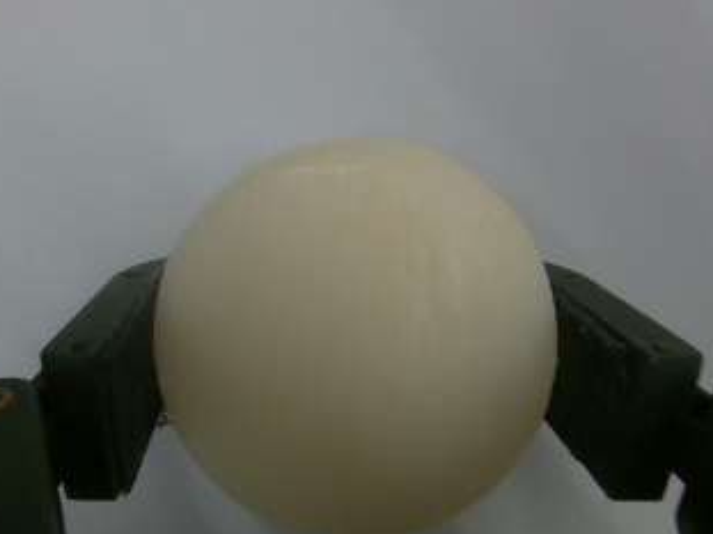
Operator: Need depth of the cream ball at (354, 335) from the camera. A rough figure will do.
Robot: 3 in
Operator: Guess how far the spot at pixel (184, 147) is from the lens. A rough figure will do.
Robot: 4 in
Operator: hey which is further back, the spot at pixel (264, 122) or the spot at pixel (567, 443)
Robot: The spot at pixel (264, 122)
